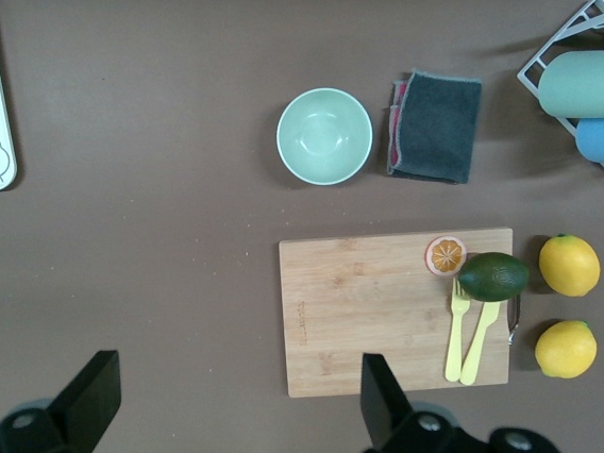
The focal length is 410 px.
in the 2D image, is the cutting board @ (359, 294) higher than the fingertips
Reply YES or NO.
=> YES
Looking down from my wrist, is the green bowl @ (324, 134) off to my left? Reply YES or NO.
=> NO
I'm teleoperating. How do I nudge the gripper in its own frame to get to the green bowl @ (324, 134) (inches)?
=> right 3.4 inches, then up 4.7 inches, then forward 15.9 inches
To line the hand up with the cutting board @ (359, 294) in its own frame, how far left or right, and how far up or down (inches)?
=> right 5.5 inches, then down 4.1 inches
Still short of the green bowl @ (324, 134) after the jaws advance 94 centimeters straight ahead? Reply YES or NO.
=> NO
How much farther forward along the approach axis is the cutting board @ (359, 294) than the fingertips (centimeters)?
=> approx. 41.2 centimeters
